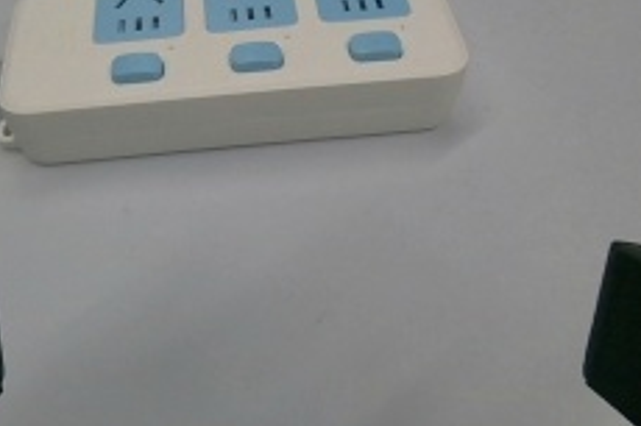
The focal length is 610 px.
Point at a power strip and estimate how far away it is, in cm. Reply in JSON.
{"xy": [299, 54], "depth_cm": 21.5}
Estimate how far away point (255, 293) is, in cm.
19.8
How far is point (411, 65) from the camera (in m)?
0.211
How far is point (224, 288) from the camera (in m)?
0.199
